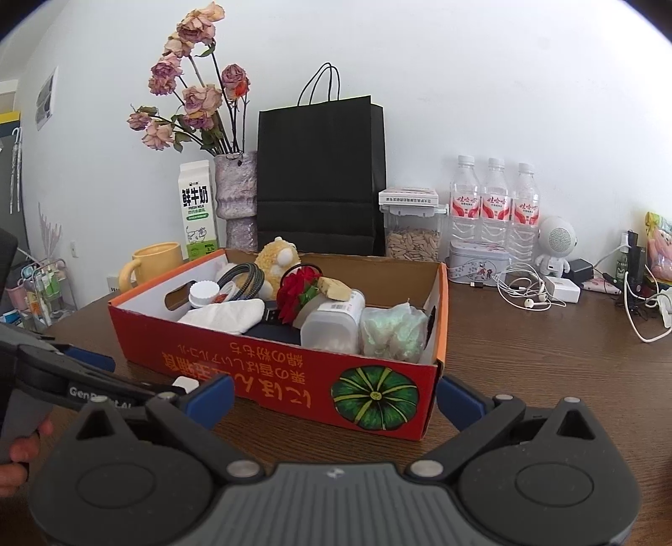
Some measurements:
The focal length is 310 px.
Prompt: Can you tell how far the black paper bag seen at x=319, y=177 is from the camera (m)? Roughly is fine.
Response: About 0.56 m from the camera.

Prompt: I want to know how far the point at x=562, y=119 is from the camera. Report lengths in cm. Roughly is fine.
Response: Somewhere near 43 cm.

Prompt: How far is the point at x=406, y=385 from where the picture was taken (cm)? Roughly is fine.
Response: Roughly 19 cm.

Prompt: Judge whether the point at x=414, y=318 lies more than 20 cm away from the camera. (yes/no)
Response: yes

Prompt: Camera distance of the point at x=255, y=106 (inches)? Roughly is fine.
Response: 25 in or so.

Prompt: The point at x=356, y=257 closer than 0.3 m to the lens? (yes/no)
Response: no

